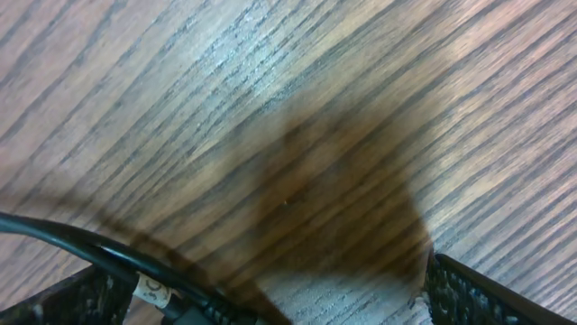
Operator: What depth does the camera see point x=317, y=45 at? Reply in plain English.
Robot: Looks like 8.6 centimetres.
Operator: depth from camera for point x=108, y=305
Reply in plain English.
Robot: Looks like 7.8 centimetres.
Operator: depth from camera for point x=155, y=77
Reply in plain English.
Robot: Looks like 8.8 centimetres.
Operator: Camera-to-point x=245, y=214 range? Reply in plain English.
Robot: The depth is 9.3 centimetres.
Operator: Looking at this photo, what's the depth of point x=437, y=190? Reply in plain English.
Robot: Somewhere near 9.1 centimetres.
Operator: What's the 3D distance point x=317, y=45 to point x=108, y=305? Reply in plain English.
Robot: Best guess: 9.3 centimetres.
